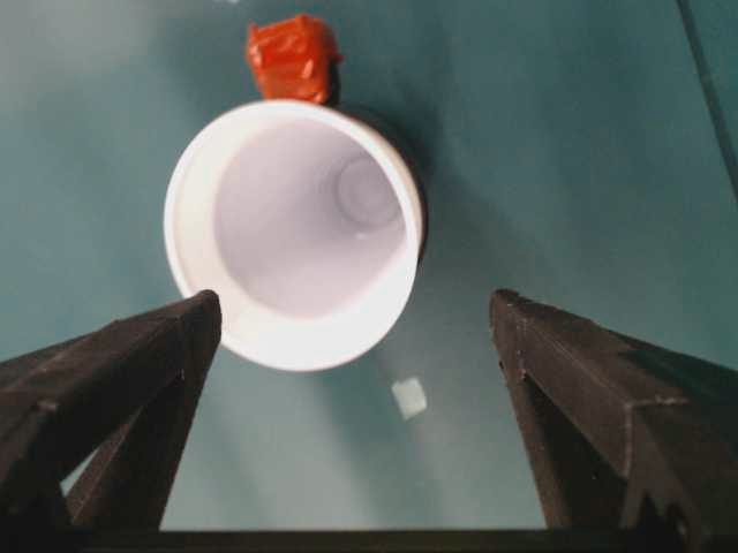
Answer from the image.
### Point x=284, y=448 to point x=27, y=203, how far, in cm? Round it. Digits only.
15

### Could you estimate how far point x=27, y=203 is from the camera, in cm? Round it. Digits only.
30

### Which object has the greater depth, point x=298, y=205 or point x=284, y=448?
point x=284, y=448

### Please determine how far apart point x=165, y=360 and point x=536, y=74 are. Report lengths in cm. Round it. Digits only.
22

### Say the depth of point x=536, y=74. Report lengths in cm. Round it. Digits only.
27

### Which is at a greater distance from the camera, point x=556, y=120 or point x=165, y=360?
point x=556, y=120

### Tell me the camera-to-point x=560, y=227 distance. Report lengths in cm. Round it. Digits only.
29

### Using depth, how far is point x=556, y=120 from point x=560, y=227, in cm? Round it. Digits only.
4

